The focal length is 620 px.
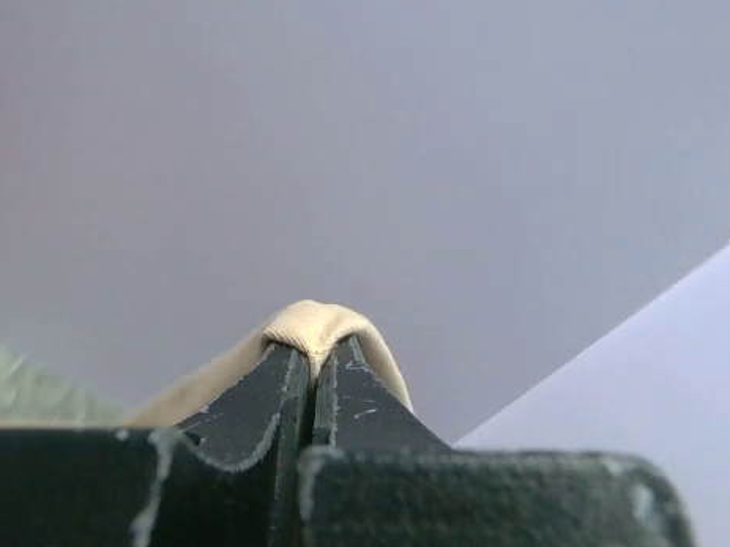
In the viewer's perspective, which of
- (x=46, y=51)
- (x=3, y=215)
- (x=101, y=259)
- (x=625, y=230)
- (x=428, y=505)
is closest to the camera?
(x=428, y=505)

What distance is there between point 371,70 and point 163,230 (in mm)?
313

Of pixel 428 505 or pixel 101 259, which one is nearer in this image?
pixel 428 505

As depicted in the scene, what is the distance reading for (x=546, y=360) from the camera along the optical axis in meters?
1.065

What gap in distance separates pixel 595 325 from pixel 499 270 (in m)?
0.219

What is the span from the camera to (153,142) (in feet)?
2.216

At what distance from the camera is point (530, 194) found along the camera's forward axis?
0.799m

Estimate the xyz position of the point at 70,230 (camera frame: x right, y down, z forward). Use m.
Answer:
(-0.346, -0.050, 0.711)

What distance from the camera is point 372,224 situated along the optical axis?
81.3 cm

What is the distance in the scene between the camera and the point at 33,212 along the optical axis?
2.254ft

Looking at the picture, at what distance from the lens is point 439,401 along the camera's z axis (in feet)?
3.465

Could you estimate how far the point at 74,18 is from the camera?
22.99 inches

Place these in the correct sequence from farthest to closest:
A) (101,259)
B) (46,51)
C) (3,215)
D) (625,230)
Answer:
1. (625,230)
2. (101,259)
3. (3,215)
4. (46,51)

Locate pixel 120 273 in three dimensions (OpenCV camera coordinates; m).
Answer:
(-0.306, 0.000, 0.762)

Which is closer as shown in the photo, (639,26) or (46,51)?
(46,51)

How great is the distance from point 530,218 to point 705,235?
293 millimetres

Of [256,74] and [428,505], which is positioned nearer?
[428,505]

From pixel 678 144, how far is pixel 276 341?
0.821 m

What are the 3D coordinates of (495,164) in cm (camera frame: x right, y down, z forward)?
(16.1, -13.5, 76.2)

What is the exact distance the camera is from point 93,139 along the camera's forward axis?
65.7 centimetres

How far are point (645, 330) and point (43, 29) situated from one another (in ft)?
3.148

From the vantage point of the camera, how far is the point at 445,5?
636 mm

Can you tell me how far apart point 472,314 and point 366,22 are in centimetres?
47.5
